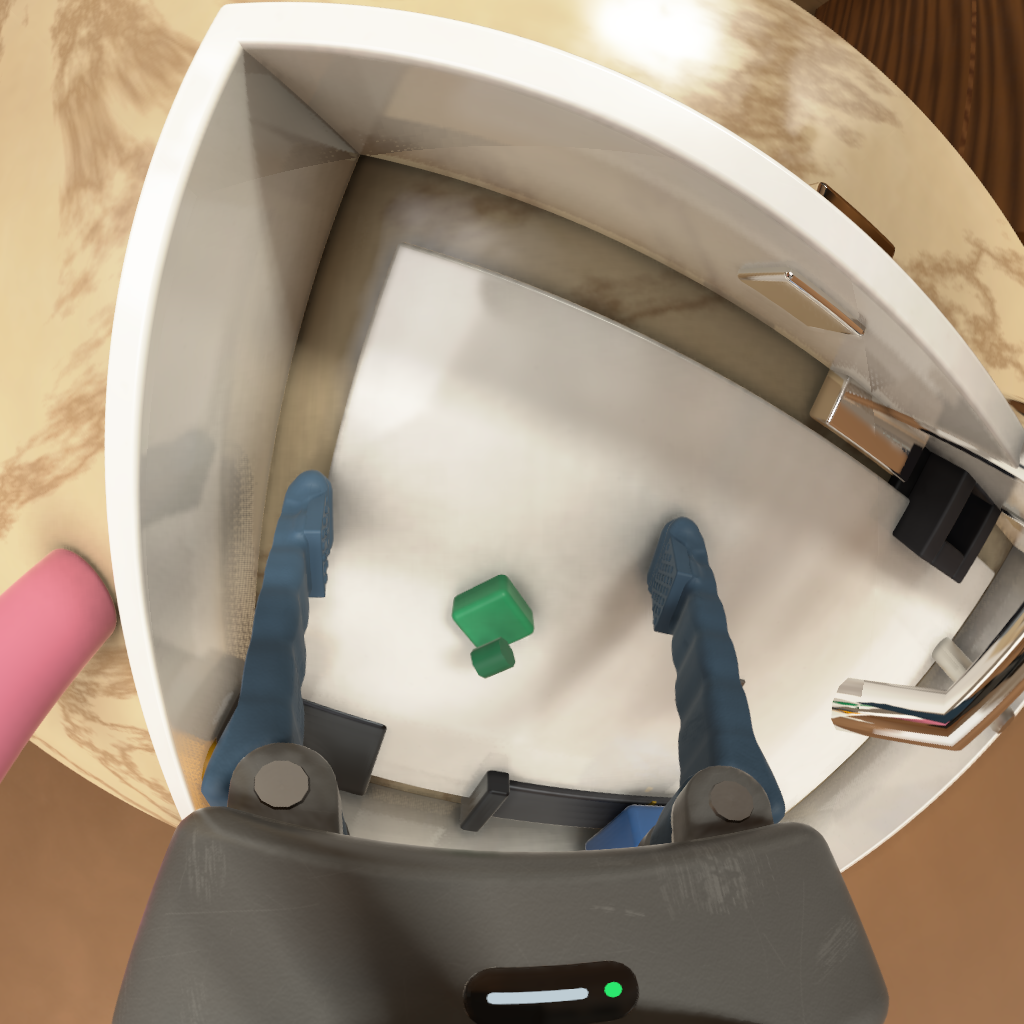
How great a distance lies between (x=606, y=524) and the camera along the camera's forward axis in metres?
0.18

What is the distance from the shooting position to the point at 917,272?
0.14 meters

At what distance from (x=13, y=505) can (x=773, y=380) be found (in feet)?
1.41

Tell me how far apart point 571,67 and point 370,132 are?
0.07 metres

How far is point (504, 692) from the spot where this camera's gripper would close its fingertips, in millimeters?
91

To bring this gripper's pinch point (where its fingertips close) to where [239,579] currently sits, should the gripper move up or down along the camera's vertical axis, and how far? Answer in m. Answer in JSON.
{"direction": "down", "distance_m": 0.022}

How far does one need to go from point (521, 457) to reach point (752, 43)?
0.667 ft

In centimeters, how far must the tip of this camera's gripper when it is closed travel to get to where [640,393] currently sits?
7.3

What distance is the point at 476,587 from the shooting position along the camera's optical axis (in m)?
0.19

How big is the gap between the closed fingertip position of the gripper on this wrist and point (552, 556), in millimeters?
25

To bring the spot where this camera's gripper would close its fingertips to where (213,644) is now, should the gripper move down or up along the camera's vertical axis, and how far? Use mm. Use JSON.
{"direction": "down", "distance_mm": 47}

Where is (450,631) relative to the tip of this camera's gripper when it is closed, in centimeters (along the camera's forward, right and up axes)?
(2.2, -2.1, -4.5)

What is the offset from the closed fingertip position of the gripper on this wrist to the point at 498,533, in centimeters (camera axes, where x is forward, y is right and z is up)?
(0.1, 0.0, -0.1)

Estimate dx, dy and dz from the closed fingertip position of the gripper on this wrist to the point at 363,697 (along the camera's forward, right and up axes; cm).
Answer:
(4.1, -7.0, -8.8)

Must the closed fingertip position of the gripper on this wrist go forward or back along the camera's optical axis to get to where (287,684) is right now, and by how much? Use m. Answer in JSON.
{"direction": "back", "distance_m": 0.095}

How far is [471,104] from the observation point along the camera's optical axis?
0.07 m

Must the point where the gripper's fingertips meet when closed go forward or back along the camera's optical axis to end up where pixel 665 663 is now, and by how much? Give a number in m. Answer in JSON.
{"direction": "forward", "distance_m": 0.036}

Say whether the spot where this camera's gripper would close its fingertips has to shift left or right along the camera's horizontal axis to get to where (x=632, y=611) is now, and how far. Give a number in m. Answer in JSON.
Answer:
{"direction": "right", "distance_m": 0.058}

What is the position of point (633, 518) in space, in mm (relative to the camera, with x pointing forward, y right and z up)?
(177, 47, -3)

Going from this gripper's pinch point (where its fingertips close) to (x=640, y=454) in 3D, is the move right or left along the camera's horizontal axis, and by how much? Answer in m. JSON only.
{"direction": "right", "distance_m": 0.052}
